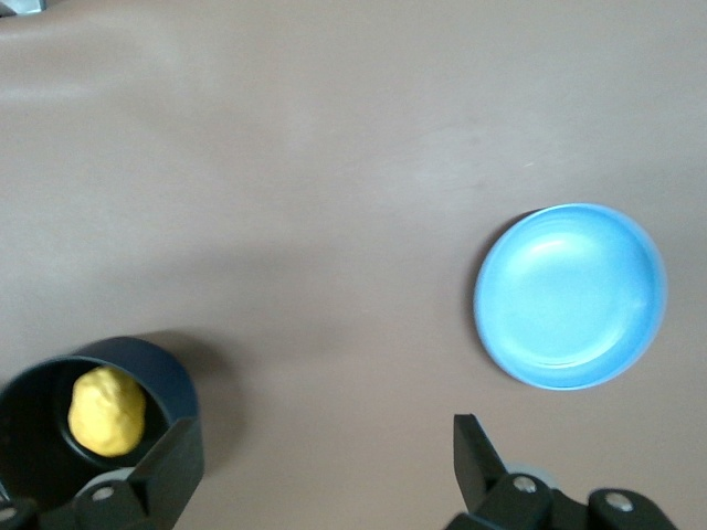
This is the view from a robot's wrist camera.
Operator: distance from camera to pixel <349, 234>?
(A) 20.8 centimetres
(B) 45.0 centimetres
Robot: B
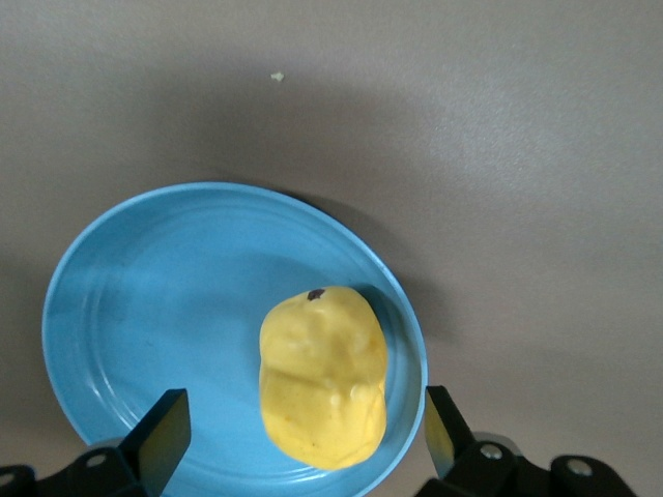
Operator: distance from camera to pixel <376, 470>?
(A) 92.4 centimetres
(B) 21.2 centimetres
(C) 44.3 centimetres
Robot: B
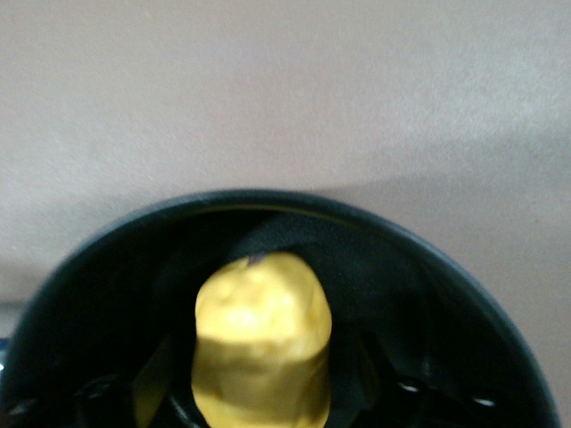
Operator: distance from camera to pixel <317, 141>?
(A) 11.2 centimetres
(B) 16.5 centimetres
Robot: B
